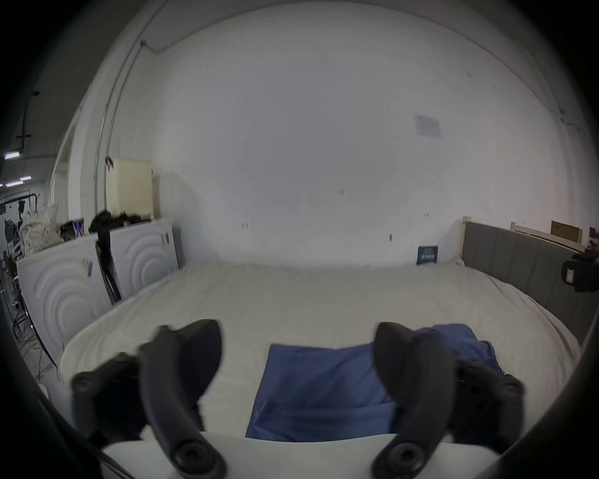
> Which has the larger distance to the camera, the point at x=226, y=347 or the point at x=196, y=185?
point at x=196, y=185
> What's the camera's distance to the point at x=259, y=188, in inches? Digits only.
44.5
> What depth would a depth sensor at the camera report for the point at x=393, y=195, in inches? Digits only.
40.2
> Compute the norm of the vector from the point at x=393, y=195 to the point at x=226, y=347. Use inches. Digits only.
46.3
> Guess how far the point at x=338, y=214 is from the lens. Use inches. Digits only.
43.1
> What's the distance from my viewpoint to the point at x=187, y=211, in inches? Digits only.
48.9
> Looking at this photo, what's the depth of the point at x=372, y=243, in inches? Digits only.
43.3
